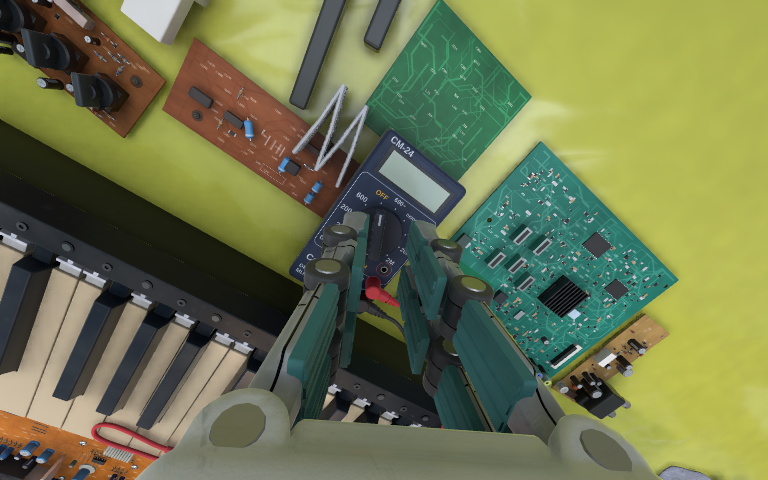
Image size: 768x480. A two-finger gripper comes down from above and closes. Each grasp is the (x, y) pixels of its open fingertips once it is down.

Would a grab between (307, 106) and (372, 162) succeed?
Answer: Yes

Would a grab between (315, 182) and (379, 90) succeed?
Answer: Yes

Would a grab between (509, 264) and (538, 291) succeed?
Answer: No

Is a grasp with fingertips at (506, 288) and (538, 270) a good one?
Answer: Yes

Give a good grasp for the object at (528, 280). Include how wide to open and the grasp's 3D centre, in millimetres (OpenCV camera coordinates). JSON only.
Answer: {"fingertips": [[496, 288], [548, 270]], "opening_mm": 45, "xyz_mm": [117, 33, 243]}

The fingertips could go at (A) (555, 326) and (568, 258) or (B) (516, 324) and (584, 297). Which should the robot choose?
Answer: A

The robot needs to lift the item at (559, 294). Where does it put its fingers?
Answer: [[542, 280], [577, 308]]

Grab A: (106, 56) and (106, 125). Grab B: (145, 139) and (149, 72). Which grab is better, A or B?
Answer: A

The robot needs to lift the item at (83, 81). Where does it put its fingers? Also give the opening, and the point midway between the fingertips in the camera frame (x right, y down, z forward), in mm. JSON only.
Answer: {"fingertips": [[88, 31], [125, 145]], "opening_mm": 61, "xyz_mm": [-167, -89, 175]}

